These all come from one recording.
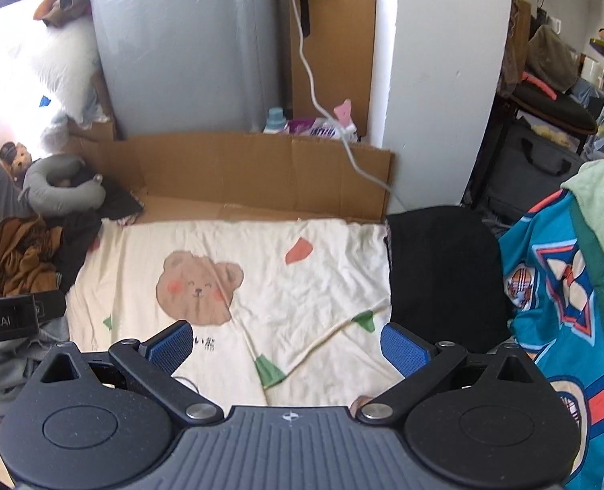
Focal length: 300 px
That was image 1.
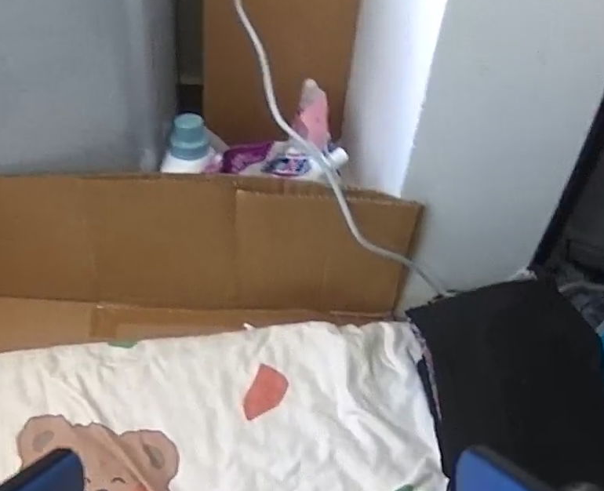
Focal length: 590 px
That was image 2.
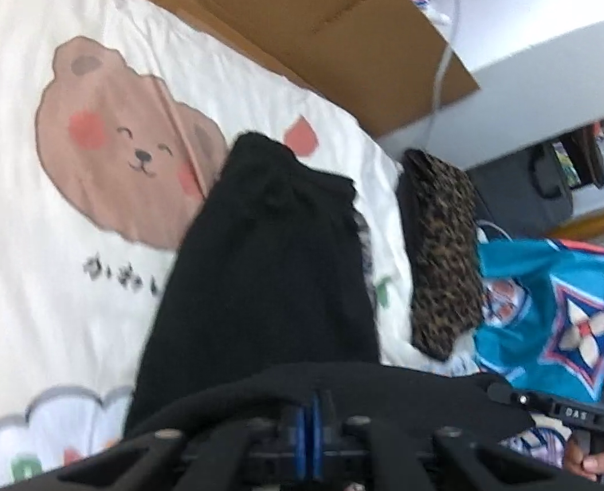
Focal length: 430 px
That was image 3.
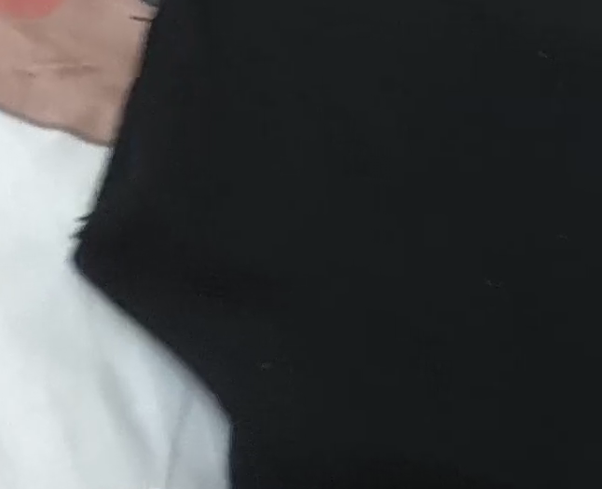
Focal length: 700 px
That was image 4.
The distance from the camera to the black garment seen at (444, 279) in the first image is 51.1cm.
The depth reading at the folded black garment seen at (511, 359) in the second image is 65.2cm.
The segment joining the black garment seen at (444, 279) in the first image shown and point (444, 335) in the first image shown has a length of 10.4cm.
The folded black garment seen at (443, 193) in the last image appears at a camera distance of 23.1cm.
